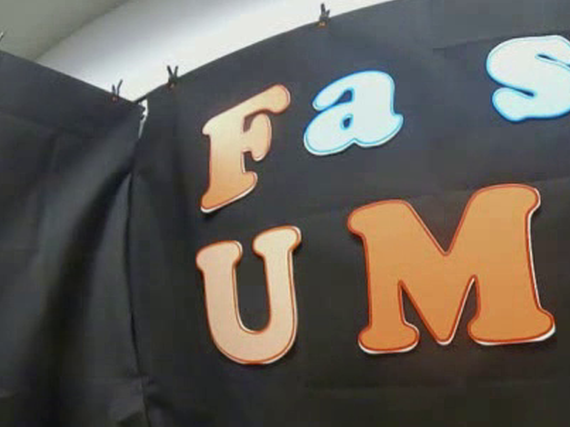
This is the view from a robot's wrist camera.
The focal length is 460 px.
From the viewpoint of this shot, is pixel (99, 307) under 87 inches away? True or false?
true
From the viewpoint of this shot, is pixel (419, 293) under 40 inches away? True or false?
true
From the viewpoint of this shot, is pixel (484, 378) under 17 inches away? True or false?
false
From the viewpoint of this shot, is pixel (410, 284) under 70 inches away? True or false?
true
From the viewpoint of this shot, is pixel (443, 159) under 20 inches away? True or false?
false
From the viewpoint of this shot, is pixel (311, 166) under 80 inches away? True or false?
true
